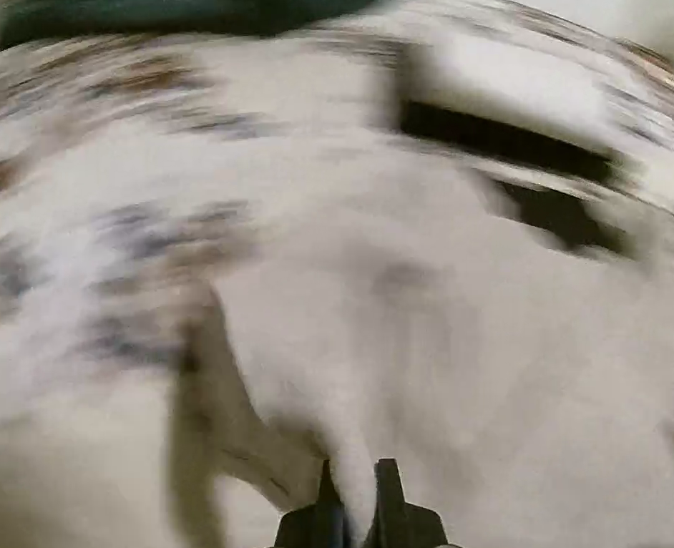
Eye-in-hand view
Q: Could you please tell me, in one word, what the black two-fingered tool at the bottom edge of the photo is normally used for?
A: Gripping
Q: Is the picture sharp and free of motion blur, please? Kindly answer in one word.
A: No
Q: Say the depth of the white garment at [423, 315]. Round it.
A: Around 32 centimeters.
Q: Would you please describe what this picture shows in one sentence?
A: A blurry view from above shows black gripper jaws at a pale, rumpled piece of fabric lying on a patterned cloth, with a white and black object at the upper right and something dark green along the top edge.
